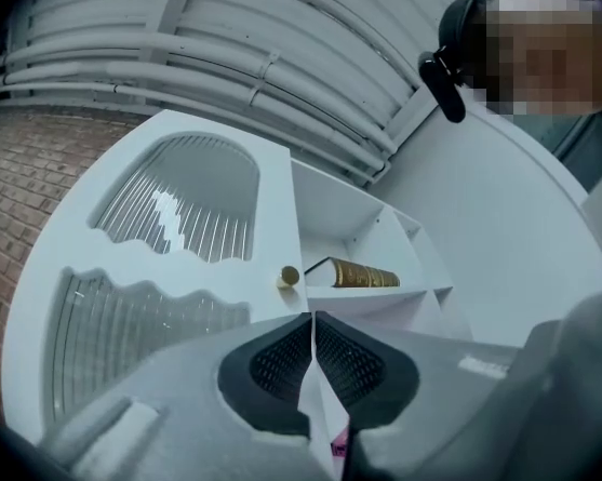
Question: As seen in the photo, which lies farther from the camera: the surface at 321,162 or the surface at 182,259?
Answer: The surface at 321,162 is deeper.

Question: How much distance lies between the knob at 290,277 and the surface at 401,296, point to point (cm)? A rough figure will do.
Answer: The distance is about 31 centimeters.

Question: From the camera, how far is the surface at 468,232 (cm)? A rough figure will do.
Answer: 67 centimeters from the camera.

Question: does the knob at 290,277 sit further than 30 centimeters away from the lens
Write 1 for yes and 0 for no.
Answer: 0

Question: Calculate the distance from the surface at 182,259 to the surface at 321,162. In cm, please. A rough figure will do.
Answer: Looks like 128 centimeters.

Question: What is the distance between the camera and the surface at 261,305 (cm)? A rough figure will do.
Answer: 15 centimeters or so.

Question: More than 20 centimeters between the camera and the surface at 305,263? Write 1 for yes and 0 for no.
Answer: 1

Question: depth of the surface at 271,318
In cm, please. A rough figure will do.
Answer: About 15 centimeters from the camera.

